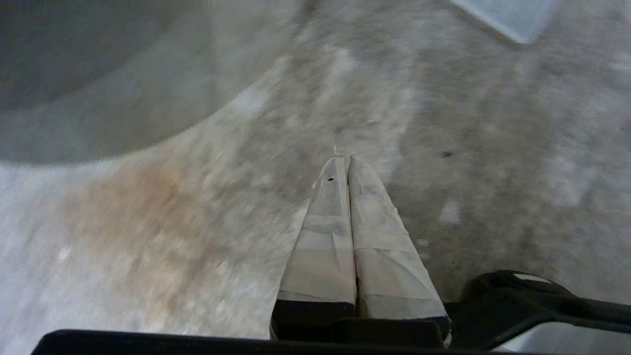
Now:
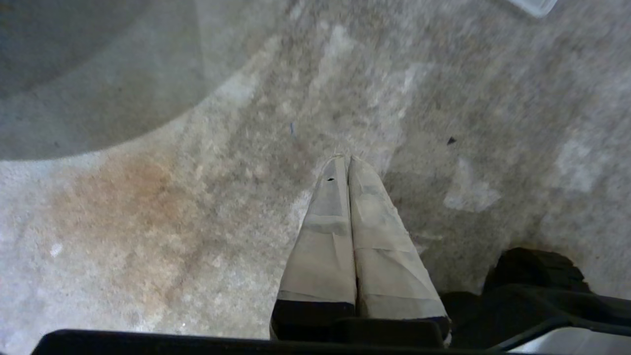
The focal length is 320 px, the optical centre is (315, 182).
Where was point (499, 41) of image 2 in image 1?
[489, 64]
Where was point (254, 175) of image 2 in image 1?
[261, 184]
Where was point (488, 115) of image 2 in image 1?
[481, 131]
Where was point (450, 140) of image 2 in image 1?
[446, 154]
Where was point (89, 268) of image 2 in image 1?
[95, 274]
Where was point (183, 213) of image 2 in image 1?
[191, 220]
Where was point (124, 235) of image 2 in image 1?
[132, 240]
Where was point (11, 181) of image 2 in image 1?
[27, 185]
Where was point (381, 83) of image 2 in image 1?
[382, 100]
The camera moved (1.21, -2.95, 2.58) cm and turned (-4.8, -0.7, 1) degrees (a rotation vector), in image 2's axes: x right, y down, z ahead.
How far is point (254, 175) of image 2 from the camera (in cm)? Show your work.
In image 1: (261, 184)
Lens distortion: small
Without the rotation = (261, 184) rotated by (4.8, 0.7, -1) degrees = (265, 158)
Disparity in y = 158 − 175 = -17 px
Pixels from centre = 158 − 182 = -24 px
Depth = (focal length × move down − pixels from centre × move ahead) ÷ disparity = (320 × (-2.95) − (-24) × 2.58) ÷ (-17) = (-944 − (-61.92)) ÷ (-17) = -882.08 ÷ (-17) = 51.9 cm
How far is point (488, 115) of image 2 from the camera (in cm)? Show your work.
In image 1: (481, 131)
Lens distortion: small
Without the rotation = (481, 131) rotated by (4.8, 0.7, -1) degrees = (488, 100)
Disparity in y = 100 − 115 = -15 px
Pixels from centre = 100 − 182 = -82 px
Depth = (focal length × move down − pixels from centre × move ahead) ÷ disparity = (320 × (-2.95) − (-82) × 2.58) ÷ (-15) = (-944 − (-211.56)) ÷ (-15) = -732.44 ÷ (-15) = 48.8 cm
